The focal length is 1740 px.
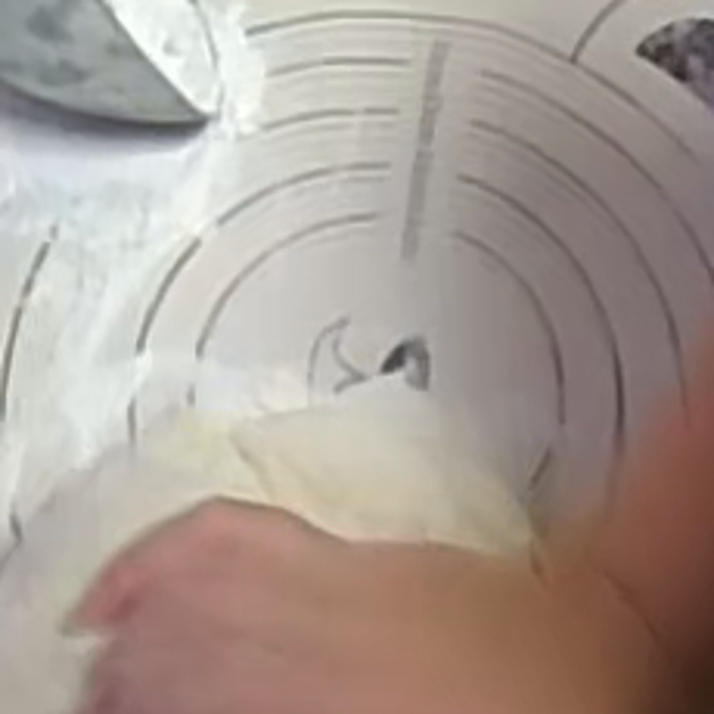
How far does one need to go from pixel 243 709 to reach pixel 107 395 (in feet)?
0.50

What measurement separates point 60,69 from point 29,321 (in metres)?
0.07

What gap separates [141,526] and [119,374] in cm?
9.2

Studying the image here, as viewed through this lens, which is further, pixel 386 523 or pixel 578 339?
pixel 578 339

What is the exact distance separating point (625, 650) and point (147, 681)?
103mm

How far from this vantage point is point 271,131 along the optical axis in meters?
0.50

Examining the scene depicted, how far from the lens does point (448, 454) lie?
1.400 feet

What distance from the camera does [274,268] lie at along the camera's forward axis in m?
0.48

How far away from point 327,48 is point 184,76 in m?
0.04

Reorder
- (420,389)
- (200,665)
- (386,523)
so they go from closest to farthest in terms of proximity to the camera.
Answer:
1. (200,665)
2. (386,523)
3. (420,389)

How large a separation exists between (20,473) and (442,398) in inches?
4.41

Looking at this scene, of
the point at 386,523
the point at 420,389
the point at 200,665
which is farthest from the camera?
the point at 420,389

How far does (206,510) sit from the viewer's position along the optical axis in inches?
14.75

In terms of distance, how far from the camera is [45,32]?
45.3 centimetres

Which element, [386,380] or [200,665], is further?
[386,380]

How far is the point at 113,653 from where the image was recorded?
14.15 inches

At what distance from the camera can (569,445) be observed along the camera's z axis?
18.18 inches

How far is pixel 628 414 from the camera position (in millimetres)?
467

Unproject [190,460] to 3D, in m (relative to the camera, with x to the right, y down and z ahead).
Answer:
(-0.038, 0.024, 0.408)

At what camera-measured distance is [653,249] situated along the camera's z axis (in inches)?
19.15

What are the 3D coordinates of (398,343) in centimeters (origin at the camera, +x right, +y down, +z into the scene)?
(1.1, -0.4, 47.3)

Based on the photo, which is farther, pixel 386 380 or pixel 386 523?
pixel 386 380

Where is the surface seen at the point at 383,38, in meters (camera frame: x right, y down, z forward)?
(0.008, -0.094, 0.514)
